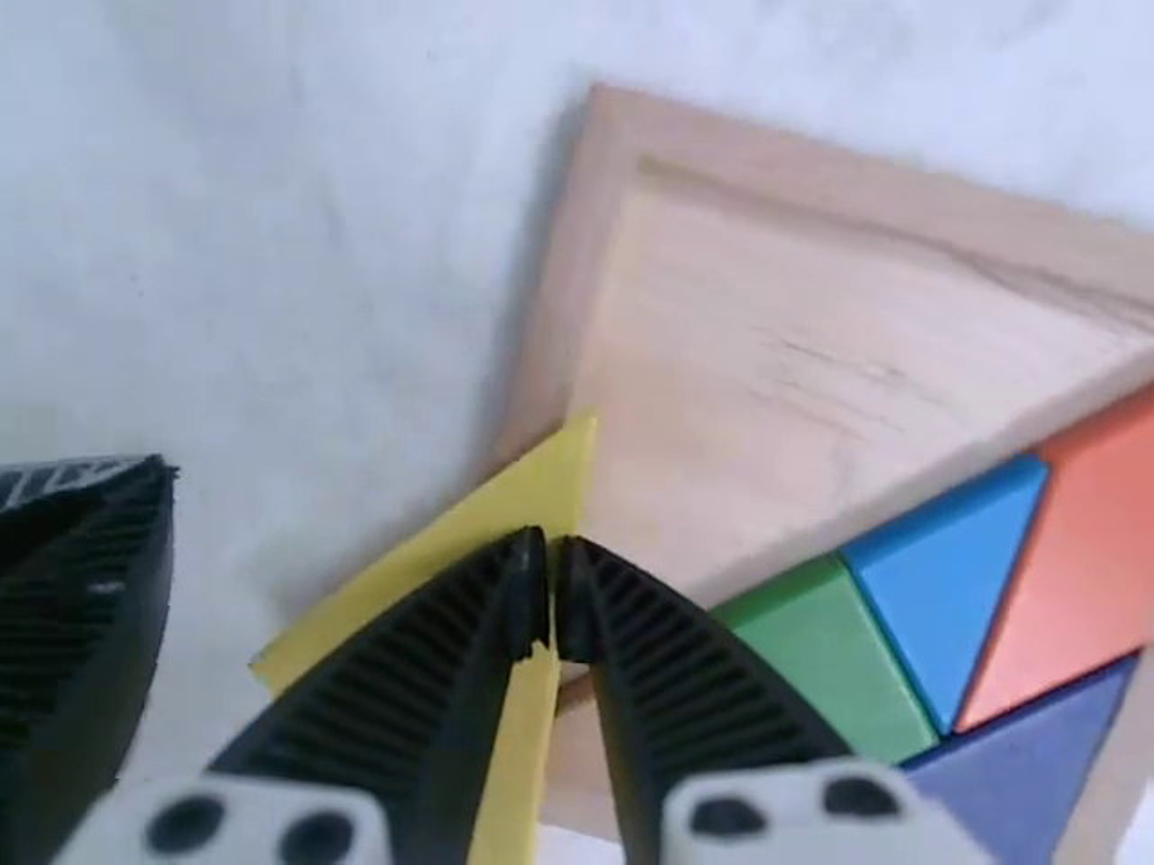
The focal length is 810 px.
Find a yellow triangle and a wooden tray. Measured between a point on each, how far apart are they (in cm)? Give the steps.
Yellow triangle: at (538, 491), depth ≈ 12.8 cm
Wooden tray: at (806, 332), depth ≈ 13.2 cm
Difference in the image plane ≈ 5.0 cm
Depth difference = 13.2 − 12.8 = 0.4 cm
Distance = √(difference in the image plane² + depth difference²) = √(5.0² + 0.4²) = 5.0 cm
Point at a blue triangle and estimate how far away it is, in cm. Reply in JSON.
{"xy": [931, 572], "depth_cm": 13.1}
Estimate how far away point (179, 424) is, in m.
0.135
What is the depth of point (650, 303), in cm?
13.1
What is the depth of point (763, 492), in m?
0.136
